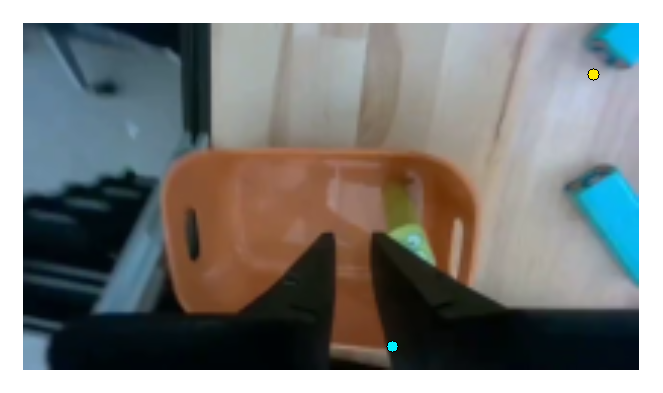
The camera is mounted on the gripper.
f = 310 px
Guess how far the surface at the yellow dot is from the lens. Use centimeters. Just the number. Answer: 16.7
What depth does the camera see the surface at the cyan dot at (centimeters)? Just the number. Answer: 8.5
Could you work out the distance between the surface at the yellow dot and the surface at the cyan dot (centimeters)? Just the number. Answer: 18.4
